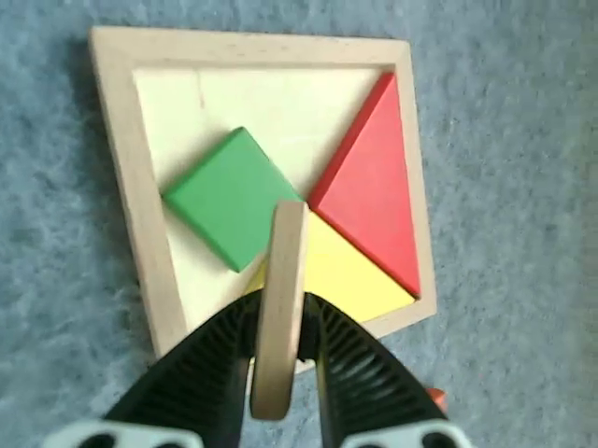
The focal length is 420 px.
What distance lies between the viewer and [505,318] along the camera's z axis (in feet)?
0.83

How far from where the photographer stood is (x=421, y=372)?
21.5 centimetres

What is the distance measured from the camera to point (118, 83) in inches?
4.73

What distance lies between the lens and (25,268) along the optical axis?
119mm

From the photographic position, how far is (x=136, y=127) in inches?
4.87

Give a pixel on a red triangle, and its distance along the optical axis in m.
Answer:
(374,200), 0.176 m

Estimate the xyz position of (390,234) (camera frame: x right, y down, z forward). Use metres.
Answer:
(0.034, 0.005, 0.182)

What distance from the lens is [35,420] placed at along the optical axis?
4.82 inches

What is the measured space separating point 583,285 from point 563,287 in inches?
1.22

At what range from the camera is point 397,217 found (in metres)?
0.18

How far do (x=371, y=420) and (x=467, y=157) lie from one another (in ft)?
0.58

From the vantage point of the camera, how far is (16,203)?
0.12 metres

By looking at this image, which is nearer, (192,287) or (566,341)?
(192,287)

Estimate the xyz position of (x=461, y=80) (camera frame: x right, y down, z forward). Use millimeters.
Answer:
(77, -73, 216)

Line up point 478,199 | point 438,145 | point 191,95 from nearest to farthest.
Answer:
point 191,95
point 438,145
point 478,199

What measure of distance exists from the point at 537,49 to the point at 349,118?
0.517ft

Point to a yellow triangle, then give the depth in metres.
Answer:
(350, 271), 0.171 metres

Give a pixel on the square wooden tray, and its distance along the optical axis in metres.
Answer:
(113, 140), 0.121 metres

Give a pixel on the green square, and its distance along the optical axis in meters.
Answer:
(229, 198), 0.139 meters

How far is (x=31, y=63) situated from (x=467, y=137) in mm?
192

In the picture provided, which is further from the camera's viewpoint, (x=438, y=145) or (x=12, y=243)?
(x=438, y=145)
